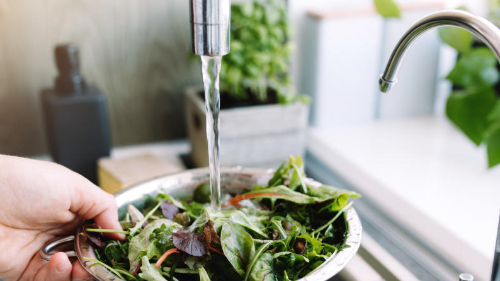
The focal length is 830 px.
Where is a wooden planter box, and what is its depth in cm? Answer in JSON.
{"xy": [247, 132], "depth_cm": 106.3}
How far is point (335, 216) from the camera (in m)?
0.74
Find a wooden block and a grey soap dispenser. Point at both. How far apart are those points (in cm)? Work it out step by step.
Wooden block: at (134, 170), depth ~ 102.2 cm
Grey soap dispenser: at (75, 116), depth ~ 105.3 cm
Gap across the image ~ 10.5 cm
Depth gap = 105.3 - 102.2 = 3.1 cm
Straight-line distance = sqrt(gap across the image**2 + depth gap**2) = sqrt(10.5**2 + 3.1**2) = 10.9 cm
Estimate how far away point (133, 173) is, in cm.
101.4
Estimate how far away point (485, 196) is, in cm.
100.6
